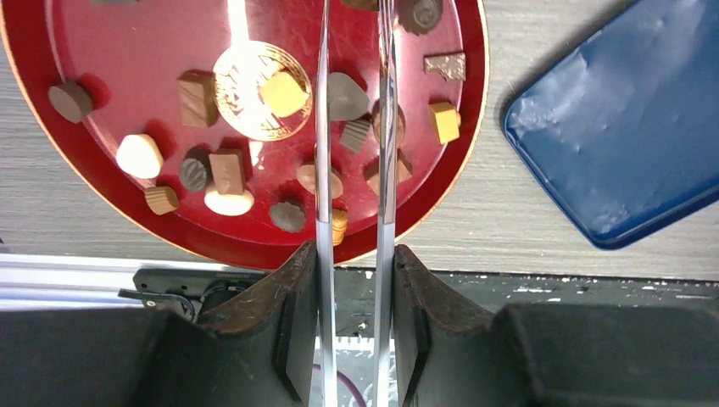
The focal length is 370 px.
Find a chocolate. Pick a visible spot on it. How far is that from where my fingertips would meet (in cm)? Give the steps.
Where the fingertips would meet: pixel (353, 249), depth ≈ 14.9 cm
Chocolate: pixel (196, 82), depth ≈ 24.1 cm
Ahead = object depth - fingertip depth = 24.1 - 14.9 = 9.2 cm
Right of the fingertips ≈ -10.6 cm
Down from the fingertips ≈ -9.9 cm
Total distance = sqrt(ahead^2 + right^2 + down^2) = sqrt(9.2^2 + (-10.6)^2 + (-9.9)^2) = 17.2 cm
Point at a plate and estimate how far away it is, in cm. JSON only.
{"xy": [612, 122], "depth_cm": 26.8}
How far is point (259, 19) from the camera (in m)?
0.23
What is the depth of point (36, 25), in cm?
23.0
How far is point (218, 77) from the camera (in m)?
0.25
